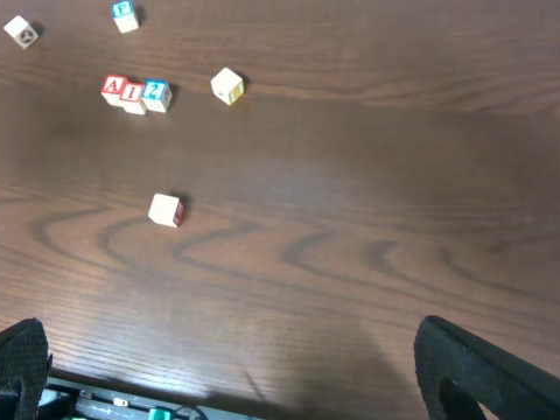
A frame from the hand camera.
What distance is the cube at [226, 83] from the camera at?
49.7cm
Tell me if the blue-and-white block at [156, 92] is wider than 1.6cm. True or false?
True
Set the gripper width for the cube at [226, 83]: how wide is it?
4.0cm
